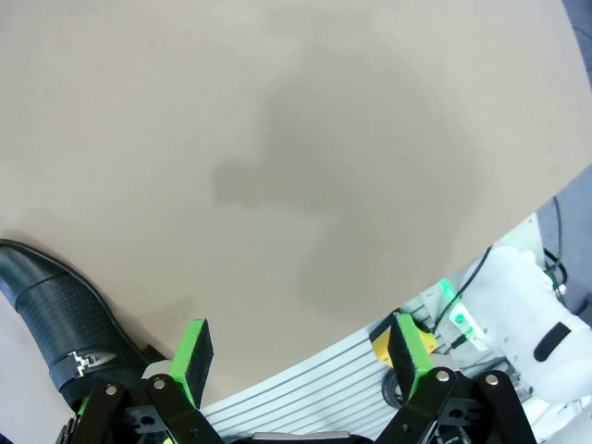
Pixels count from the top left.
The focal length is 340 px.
**Question:** What's the camera's distance to point column 254, row 339?
**Answer:** 0.339 m

**Question:** From the camera, how far is point column 559, row 320?
**Answer:** 0.328 m

**Question:** Depth to point column 371, row 124, please.
**Answer:** 0.259 m

